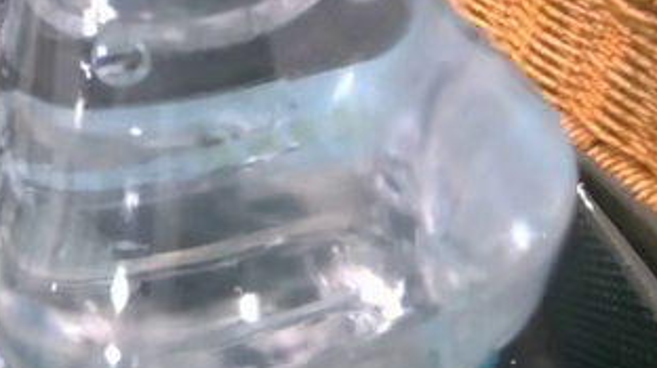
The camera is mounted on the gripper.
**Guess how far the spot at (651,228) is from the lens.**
About 4.1 inches

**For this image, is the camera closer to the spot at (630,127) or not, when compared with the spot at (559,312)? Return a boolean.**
False

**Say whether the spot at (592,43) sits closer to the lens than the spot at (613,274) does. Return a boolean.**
False

